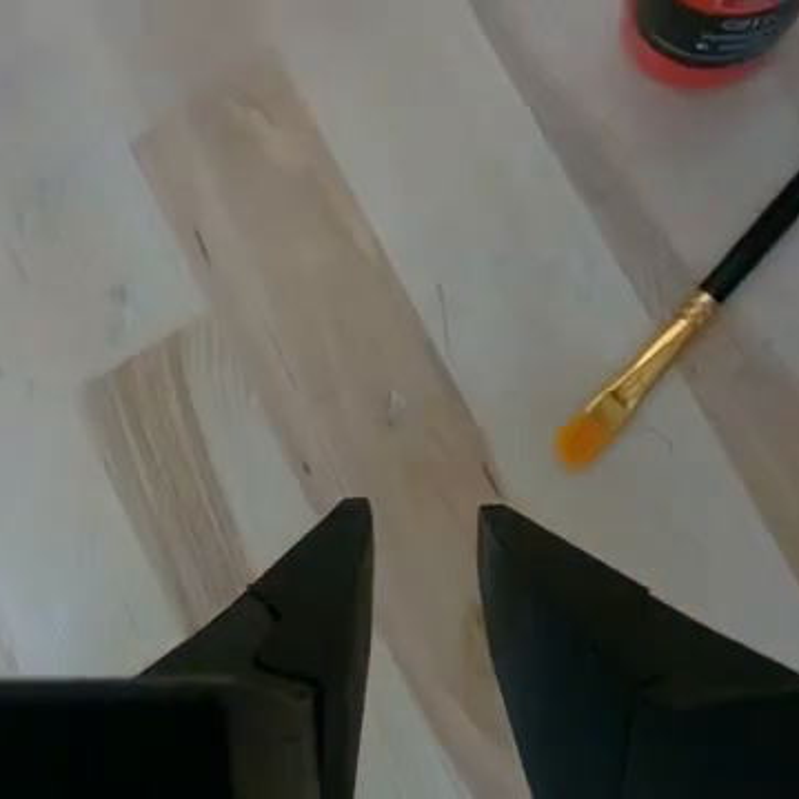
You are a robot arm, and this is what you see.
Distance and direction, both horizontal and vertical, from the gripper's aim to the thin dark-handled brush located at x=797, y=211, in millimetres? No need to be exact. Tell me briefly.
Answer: Just 82 millimetres to the right and 43 millimetres up.
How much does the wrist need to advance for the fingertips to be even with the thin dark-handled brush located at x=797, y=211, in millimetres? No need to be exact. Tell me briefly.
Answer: Roughly 59 millimetres.
